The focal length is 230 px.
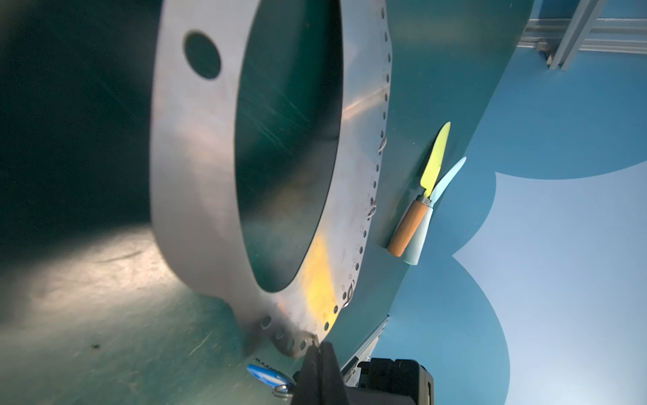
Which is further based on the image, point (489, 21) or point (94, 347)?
point (489, 21)

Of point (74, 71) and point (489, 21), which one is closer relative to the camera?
point (74, 71)

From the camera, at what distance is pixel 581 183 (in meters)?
0.45

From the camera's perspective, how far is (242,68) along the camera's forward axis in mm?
81

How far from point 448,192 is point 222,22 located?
62.5 centimetres

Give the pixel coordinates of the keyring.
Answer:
[195, 158]

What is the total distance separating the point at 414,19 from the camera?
0.15m

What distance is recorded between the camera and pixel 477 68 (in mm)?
311

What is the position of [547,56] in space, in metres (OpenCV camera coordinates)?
(0.463, -0.316, 0.461)

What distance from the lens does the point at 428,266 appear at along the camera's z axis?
2.039 ft

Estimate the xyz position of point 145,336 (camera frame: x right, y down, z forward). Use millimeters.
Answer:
(-74, 45, 97)

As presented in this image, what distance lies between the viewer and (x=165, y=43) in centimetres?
6.3

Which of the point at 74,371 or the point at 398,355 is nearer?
the point at 74,371

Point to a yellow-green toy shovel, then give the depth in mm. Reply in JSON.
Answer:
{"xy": [435, 161], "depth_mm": 311}

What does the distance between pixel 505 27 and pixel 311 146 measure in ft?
1.35

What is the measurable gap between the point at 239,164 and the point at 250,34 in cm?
4.3

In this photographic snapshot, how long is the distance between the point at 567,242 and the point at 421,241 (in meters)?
0.34

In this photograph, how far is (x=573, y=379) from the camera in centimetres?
47.9

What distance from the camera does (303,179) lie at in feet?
0.44
